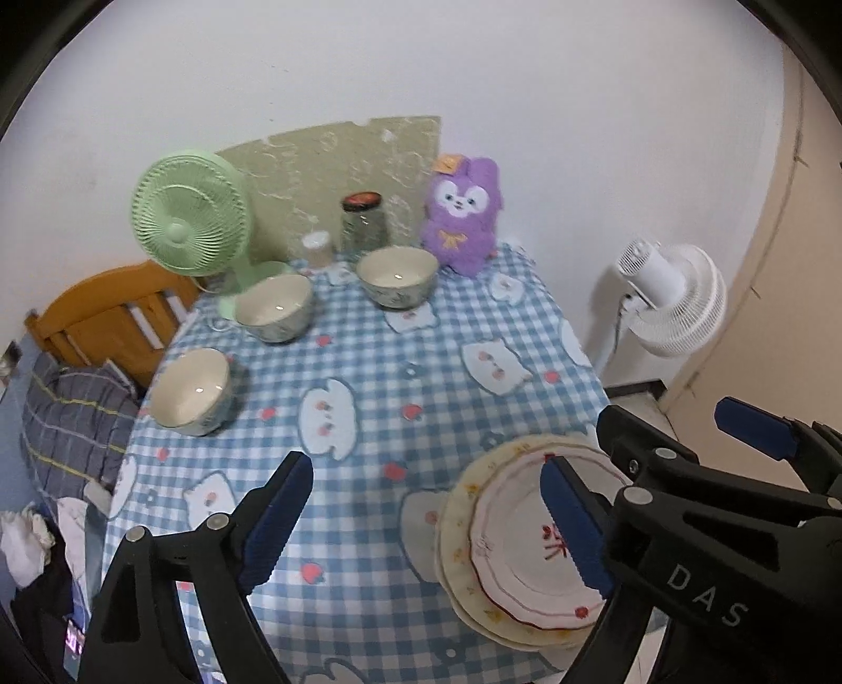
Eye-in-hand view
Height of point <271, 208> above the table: 130 mm.
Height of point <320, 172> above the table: 185 mm.
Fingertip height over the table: 201 mm.
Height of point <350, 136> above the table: 249 mm.
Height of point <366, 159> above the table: 198 mm.
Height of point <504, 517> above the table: 31 mm.
